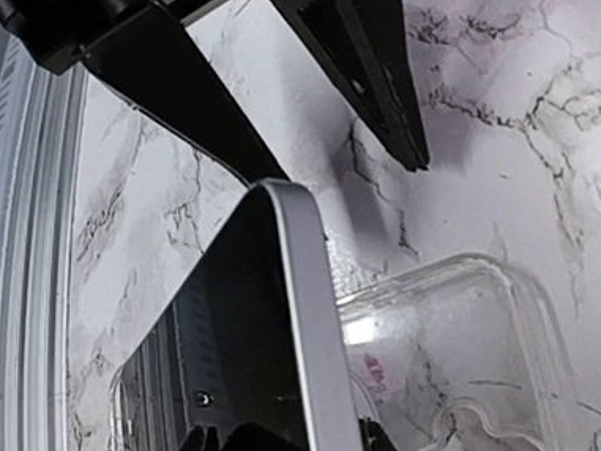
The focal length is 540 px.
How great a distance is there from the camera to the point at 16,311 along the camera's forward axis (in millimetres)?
266

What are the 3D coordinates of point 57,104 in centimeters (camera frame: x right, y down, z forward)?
(-15.2, -7.3, 31.0)

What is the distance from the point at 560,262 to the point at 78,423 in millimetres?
196

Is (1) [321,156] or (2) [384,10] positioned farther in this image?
(1) [321,156]

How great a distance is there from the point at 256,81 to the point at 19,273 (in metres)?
0.17

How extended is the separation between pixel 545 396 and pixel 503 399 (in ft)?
0.04

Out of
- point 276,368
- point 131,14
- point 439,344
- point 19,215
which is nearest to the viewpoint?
point 276,368

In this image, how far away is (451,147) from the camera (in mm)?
163

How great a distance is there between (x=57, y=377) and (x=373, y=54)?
202 millimetres

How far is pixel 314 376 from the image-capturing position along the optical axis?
71 millimetres

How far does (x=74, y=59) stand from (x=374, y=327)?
111 millimetres

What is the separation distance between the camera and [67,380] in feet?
0.74

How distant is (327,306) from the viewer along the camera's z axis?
7.7 cm

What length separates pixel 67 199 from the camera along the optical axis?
27.0 centimetres

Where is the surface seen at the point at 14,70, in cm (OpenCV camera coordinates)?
(-22.4, -11.8, 37.3)

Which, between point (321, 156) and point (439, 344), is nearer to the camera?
point (439, 344)

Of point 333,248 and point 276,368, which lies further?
point 333,248

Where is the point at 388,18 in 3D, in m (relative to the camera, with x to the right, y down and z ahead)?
(0.022, -0.050, 0.125)

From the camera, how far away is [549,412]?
4.92 inches

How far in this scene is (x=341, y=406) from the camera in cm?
7.0

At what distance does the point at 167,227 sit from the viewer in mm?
218

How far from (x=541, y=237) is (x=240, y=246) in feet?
0.29

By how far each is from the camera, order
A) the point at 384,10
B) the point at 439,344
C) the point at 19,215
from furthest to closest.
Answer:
the point at 19,215, the point at 439,344, the point at 384,10
